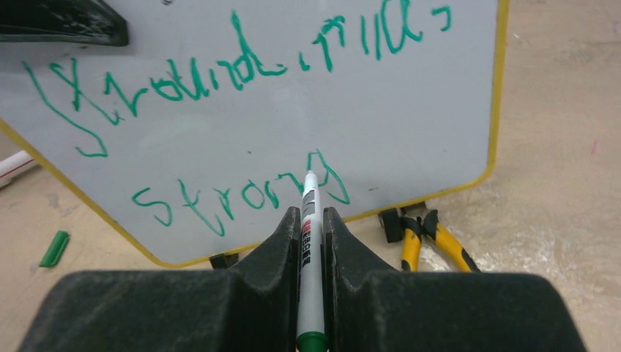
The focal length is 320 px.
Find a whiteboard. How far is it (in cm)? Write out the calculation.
Location: (179, 124)
Edge pixels: (9, 133), (496, 133)
Apparent size = 496 − 9 = 487 px
Real size ≈ 31.2 cm
Distance from the camera = focal length × real size / apparent size = 320 × 31.2 / 487 = 20.5 cm
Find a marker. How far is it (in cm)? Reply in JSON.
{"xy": [307, 312], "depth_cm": 9.1}
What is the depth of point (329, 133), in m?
0.212
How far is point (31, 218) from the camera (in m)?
0.409
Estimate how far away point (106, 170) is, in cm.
21.9
